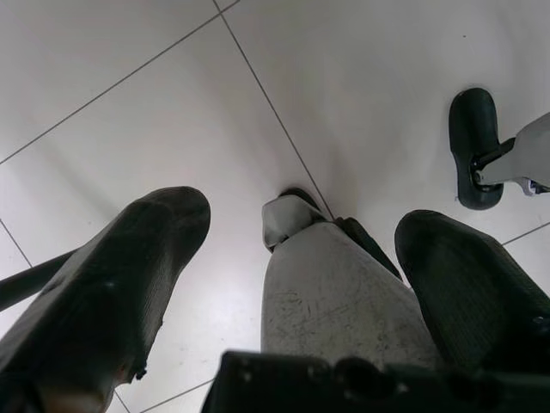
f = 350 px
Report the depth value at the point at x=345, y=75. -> 54.3 cm
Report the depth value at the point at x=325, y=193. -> 57.6 cm
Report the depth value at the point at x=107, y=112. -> 57.0 cm
